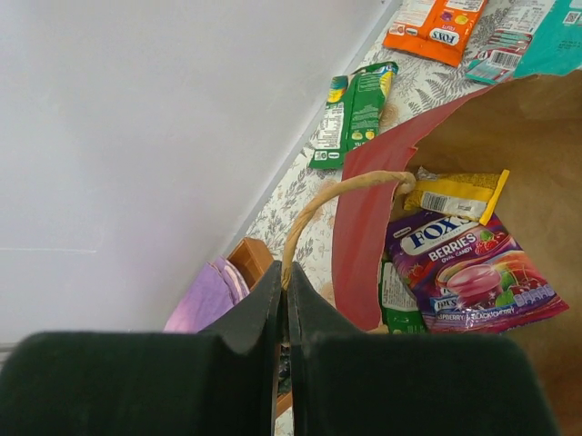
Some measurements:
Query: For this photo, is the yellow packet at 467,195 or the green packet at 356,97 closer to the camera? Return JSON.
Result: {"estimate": "yellow packet"}
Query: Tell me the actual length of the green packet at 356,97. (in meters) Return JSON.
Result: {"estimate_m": 0.165}
